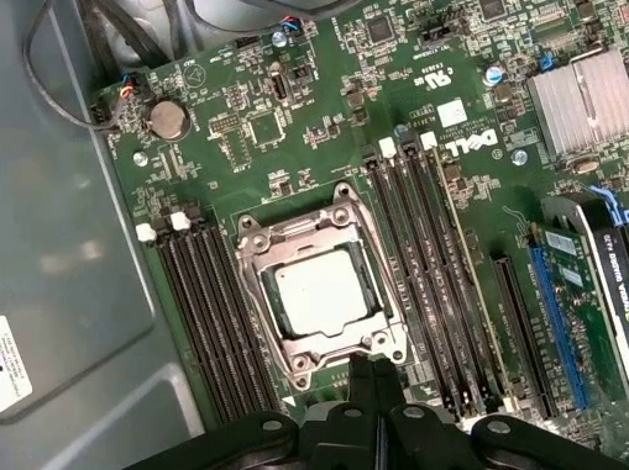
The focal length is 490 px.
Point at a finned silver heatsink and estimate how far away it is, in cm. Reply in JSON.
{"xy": [583, 99], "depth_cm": 24.6}
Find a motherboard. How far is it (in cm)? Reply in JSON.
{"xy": [465, 190], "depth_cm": 26.4}
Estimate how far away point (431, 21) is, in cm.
25.9
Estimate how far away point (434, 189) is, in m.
0.262
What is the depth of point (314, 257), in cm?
26.6
